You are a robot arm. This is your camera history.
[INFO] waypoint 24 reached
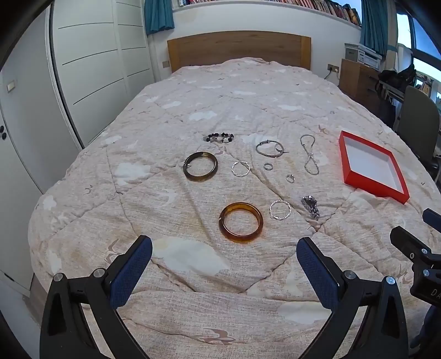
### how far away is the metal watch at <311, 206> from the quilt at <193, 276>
Somewhere around 9.2 inches.

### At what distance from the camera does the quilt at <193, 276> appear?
About 8.7 inches.

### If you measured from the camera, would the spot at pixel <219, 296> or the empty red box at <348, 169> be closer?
The spot at pixel <219, 296>, it seems.

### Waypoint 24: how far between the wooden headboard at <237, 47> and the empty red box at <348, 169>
Looks like 69.7 inches.

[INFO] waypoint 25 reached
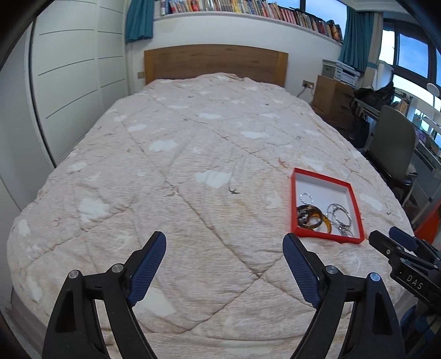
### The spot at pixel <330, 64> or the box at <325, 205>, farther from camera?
The spot at pixel <330, 64> sits farther back.

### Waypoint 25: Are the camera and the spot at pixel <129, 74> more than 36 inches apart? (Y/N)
Y.

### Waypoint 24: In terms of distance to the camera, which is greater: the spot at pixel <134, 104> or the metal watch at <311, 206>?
Looks like the spot at pixel <134, 104>.

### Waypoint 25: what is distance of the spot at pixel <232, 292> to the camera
Maybe 10.3 inches.

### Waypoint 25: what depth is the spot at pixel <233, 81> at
The spot at pixel <233, 81> sits about 51.7 inches away.

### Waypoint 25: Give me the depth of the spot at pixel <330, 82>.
It's 52.5 inches away.

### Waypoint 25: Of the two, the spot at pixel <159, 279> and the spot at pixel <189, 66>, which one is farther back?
The more distant is the spot at pixel <189, 66>.

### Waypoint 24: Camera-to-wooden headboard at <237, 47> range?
About 52.3 inches.

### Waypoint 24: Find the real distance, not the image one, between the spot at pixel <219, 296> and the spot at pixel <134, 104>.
Around 42.6 inches.

